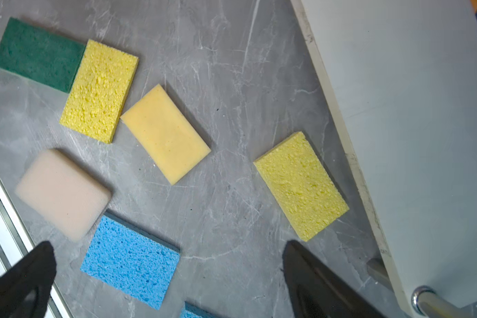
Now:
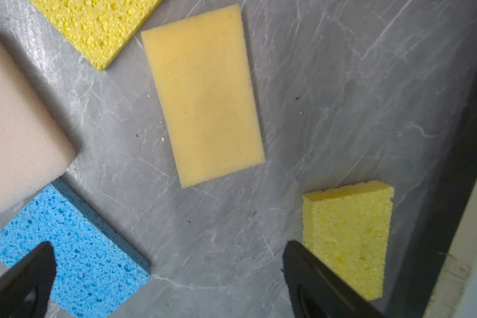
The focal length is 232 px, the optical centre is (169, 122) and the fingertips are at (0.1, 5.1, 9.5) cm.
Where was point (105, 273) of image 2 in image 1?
[151, 261]
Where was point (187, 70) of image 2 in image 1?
[148, 123]
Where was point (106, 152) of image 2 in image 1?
[127, 186]
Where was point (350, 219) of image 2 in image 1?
[287, 162]
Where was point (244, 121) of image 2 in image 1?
[188, 134]
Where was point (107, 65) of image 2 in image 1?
[111, 139]
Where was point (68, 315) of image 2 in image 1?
[140, 302]
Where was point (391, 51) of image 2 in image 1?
[256, 61]
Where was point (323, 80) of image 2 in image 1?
[227, 93]
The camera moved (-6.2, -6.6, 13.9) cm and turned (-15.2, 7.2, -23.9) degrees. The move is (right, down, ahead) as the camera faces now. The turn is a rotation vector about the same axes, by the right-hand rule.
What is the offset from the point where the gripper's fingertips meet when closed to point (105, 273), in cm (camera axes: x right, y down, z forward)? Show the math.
Same point in image 1: (151, 261)
Lens distortion: small
Without the rotation = (151, 261) rotated by (15.2, -7.2, 23.9) degrees = (86, 169)
Shift in y = 169 − 273 = -104 px
Pixels from centre = 169 − 122 = 47 px
Depth = (focal length × move down − pixels from centre × move ahead) / shift = (232 × (-6.6) − 47 × 13.9) / (-104) = (-1531.2 − 653.3) / (-104) = -2184.5 / (-104) = 21.0 cm
Right of the camera ≈ -5.8 cm
Down from the camera ≈ 12.8 cm
Offset = (right, down, depth) − fingertips = (-5.8, 12.8, 21.0) − (0.1, 5.1, 9.5) = (-5.9, 7.7, 11.5) cm
Between the fingers? no
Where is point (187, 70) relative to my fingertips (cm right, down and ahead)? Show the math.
Same point in image 1: (148, 123)
Lens distortion: small
Without the rotation = (148, 123) rotated by (15.2, -7.2, 23.9) degrees = (132, 46)
Shift in x = 132 − 187 = -55 px
Pixels from centre = 132 − 169 = -37 px
Depth = (focal length × move right − pixels from centre × move ahead) / shift = (232 × (-6.2) − (-37) × 13.9) / (-55) = (-1438.4 − (-514.3)) / (-55) = -924.1 / (-55) = 16.8 cm
Right of the camera ≈ 1.3 cm
Down from the camera ≈ -3.5 cm
Offset = (right, down, depth) − fingertips = (1.3, -3.5, 16.8) − (0.1, 5.1, 9.5) = (1.2, -8.6, 7.3) cm
Between the fingers? no
